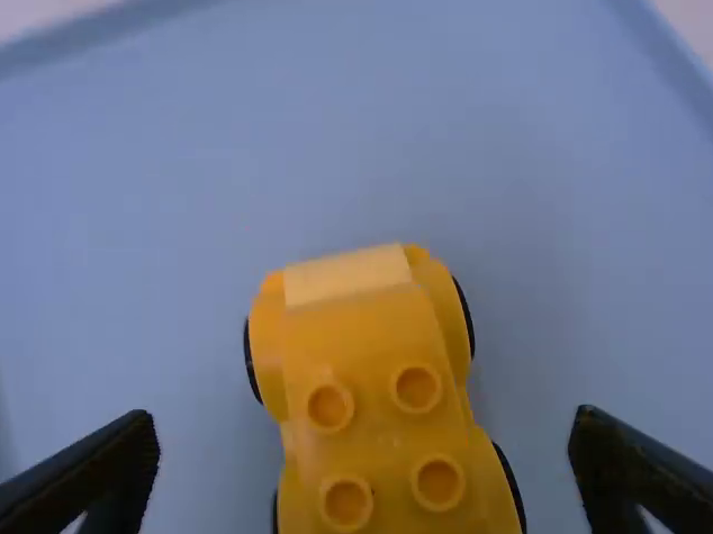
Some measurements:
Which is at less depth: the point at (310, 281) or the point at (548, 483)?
the point at (310, 281)
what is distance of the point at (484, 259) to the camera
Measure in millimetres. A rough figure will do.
147 mm
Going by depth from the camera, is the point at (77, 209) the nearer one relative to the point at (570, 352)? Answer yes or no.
no
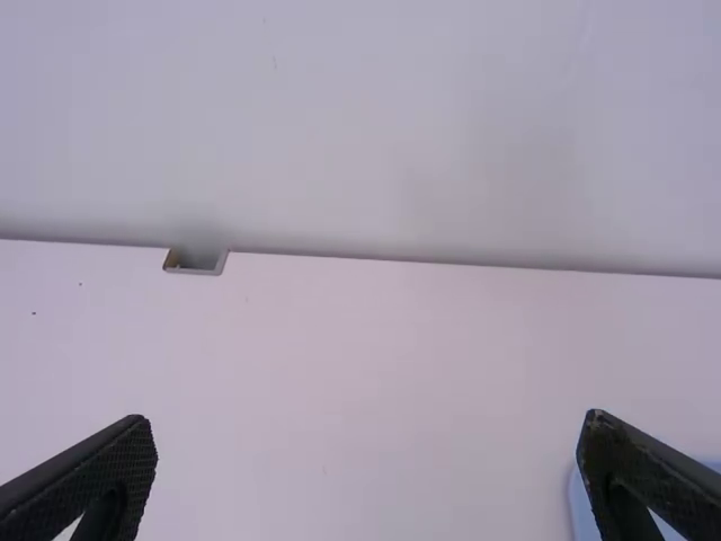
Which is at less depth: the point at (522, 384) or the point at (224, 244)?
the point at (522, 384)
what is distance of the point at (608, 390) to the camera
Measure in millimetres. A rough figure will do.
377 mm
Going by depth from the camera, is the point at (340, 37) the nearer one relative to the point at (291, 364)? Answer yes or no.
yes
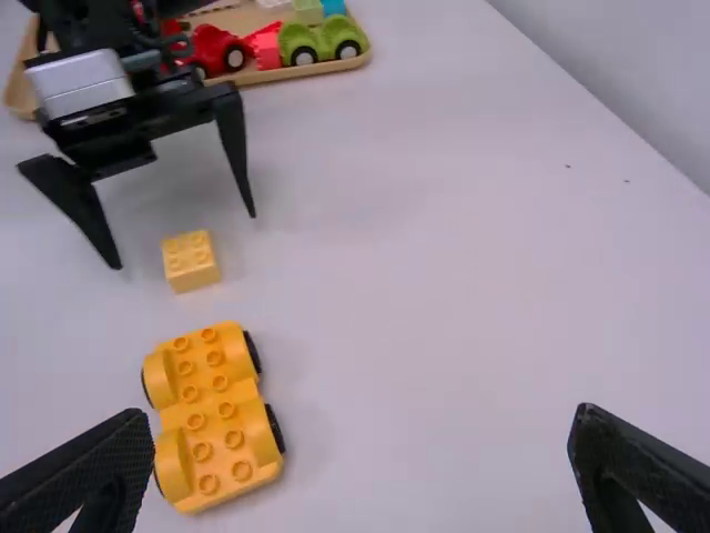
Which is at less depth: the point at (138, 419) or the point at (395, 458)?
the point at (138, 419)
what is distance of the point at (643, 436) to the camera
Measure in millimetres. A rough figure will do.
75 mm
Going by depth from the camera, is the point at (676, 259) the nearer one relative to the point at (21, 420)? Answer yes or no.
no
